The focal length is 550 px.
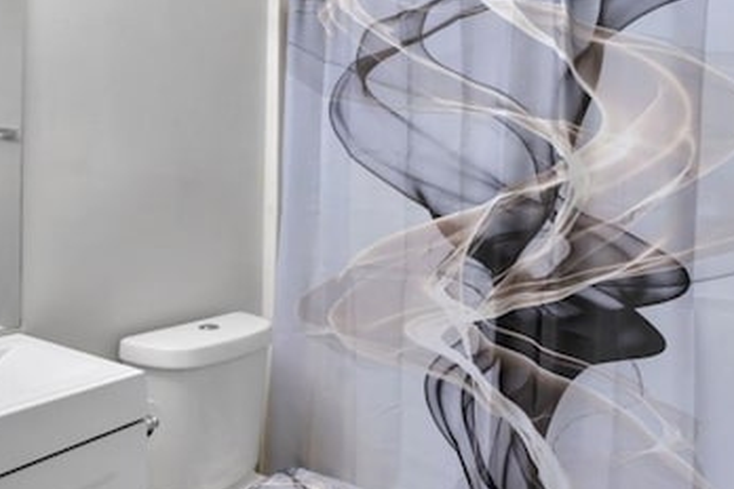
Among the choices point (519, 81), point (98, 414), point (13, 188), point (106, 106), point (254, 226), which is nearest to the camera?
point (98, 414)

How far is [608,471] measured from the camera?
1.39 m

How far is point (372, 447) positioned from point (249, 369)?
0.46 metres

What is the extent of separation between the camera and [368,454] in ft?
5.38

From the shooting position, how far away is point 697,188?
4.19 feet

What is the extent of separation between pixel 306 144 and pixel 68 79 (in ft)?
2.42

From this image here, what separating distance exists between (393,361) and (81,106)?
1.05 m

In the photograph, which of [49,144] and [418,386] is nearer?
[49,144]

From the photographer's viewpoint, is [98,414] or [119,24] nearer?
[98,414]

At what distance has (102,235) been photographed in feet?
3.85

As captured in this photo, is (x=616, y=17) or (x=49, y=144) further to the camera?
(x=616, y=17)

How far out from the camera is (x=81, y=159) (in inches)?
43.8

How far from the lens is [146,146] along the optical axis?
1.26 metres

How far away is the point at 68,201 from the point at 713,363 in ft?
4.50

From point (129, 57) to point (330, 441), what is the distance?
1.20 m

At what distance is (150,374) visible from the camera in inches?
47.7

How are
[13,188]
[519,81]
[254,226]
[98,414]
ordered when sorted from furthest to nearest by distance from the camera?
[254,226], [519,81], [13,188], [98,414]

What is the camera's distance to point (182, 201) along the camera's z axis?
139 cm

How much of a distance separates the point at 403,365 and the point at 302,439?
16.3 inches

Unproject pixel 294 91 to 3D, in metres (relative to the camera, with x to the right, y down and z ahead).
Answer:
(-0.23, -0.46, 1.64)

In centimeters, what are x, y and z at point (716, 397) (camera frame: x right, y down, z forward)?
(67, 30, 131)

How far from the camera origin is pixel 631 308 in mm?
1350

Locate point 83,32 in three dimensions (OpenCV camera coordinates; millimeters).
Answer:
(-625, -467, 1095)
